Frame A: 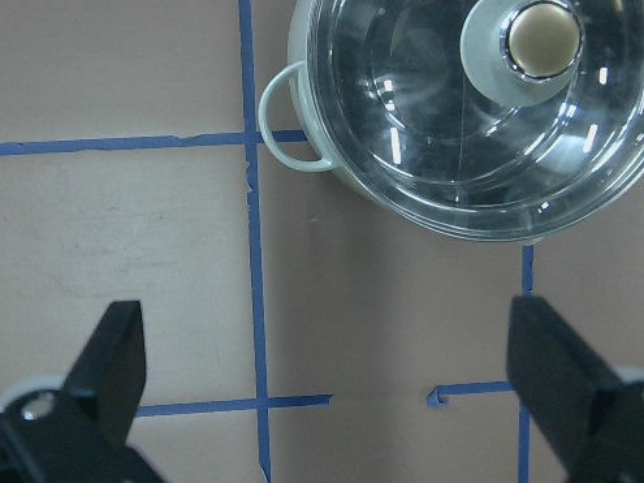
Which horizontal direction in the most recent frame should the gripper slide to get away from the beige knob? left
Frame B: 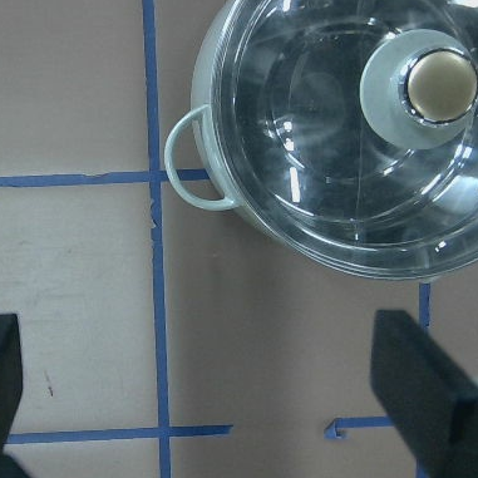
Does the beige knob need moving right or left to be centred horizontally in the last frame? left
